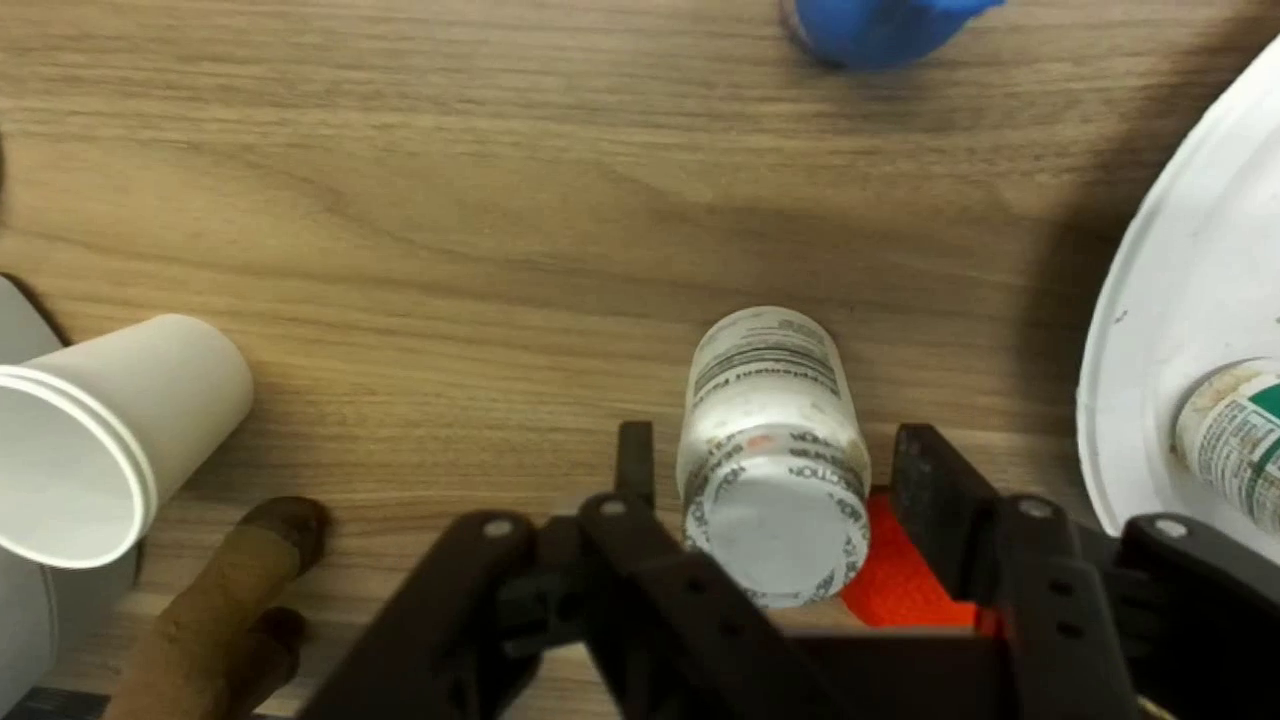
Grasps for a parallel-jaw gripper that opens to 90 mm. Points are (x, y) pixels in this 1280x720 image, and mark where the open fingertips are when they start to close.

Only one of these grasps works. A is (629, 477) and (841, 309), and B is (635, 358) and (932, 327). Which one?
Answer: A

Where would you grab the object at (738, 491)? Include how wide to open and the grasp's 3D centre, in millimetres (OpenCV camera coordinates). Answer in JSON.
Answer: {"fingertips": [[640, 453], [909, 435]], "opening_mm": 65, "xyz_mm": [31, 20, 179]}

